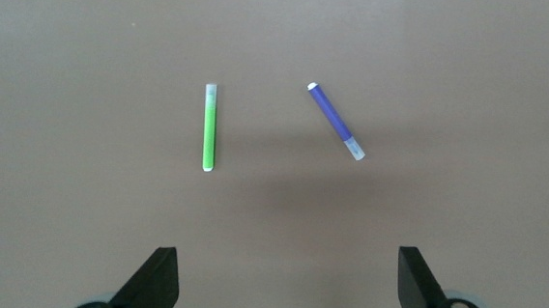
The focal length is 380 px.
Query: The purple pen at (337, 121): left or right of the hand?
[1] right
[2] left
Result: 1
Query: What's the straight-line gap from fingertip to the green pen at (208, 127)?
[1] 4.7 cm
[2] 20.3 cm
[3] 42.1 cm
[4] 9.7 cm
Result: 3
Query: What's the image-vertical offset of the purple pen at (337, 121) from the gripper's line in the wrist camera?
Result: up by 1.9 cm
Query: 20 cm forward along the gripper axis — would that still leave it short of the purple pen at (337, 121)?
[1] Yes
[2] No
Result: 1
